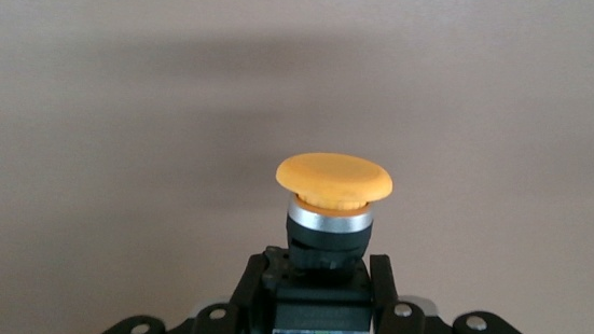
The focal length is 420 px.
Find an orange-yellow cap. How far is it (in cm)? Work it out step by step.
Pixel: (331, 181)
Edge pixels: (278, 182), (391, 182)
Span in the image = 391 - 278 = 113 px
Real span ≈ 3.9 cm
Distance from the camera = focal length * real span / span in the image = 420 * 3.9 / 113 = 14.5 cm
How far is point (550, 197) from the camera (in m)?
0.355
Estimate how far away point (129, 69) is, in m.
0.322
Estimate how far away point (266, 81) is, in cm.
32.7
